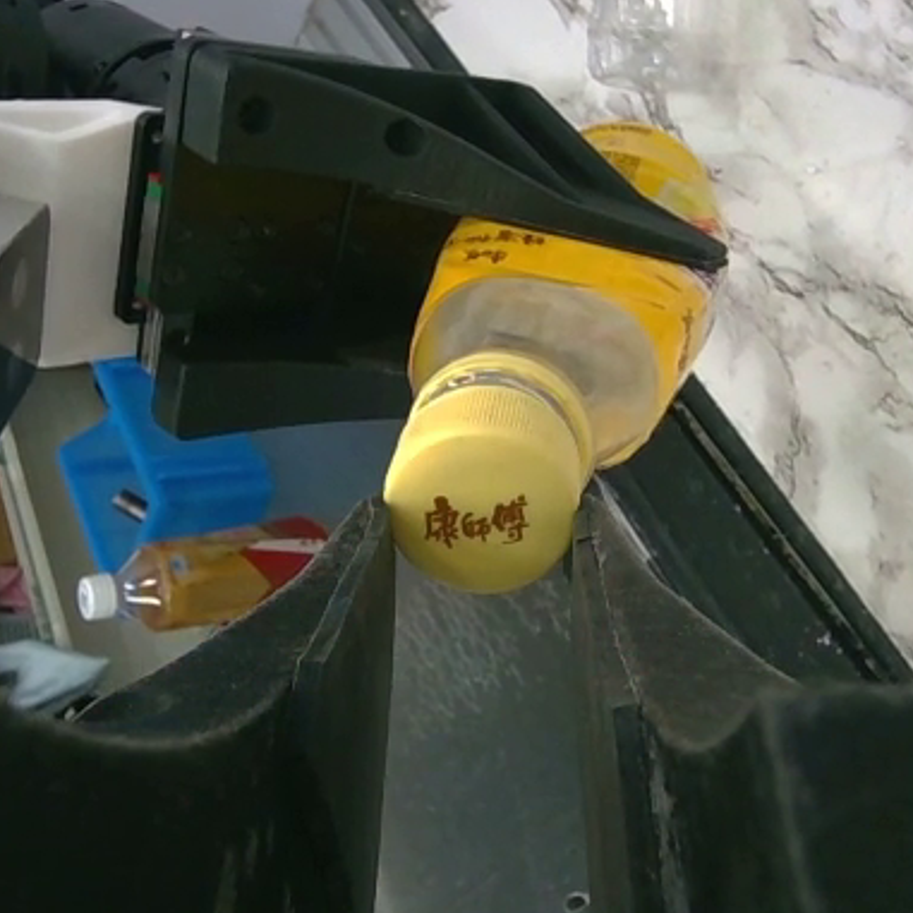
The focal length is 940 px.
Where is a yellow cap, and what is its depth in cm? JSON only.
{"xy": [490, 470], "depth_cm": 13.4}
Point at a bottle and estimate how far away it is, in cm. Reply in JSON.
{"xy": [554, 341], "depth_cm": 18.6}
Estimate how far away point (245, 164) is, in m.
0.192
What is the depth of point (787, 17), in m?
0.438
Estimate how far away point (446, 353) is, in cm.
18.2
